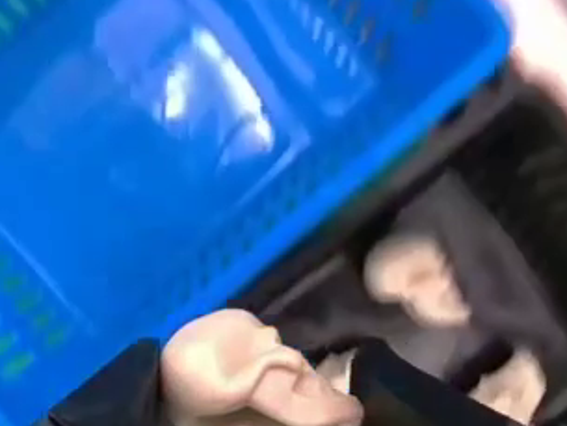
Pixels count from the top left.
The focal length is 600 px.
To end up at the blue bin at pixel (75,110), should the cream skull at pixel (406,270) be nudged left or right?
left
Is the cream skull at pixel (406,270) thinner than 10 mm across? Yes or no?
No.
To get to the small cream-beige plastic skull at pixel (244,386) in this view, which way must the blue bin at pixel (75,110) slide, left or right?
right
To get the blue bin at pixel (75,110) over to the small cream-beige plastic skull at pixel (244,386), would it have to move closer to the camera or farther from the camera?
closer
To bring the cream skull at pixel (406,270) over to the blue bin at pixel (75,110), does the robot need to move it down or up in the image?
up
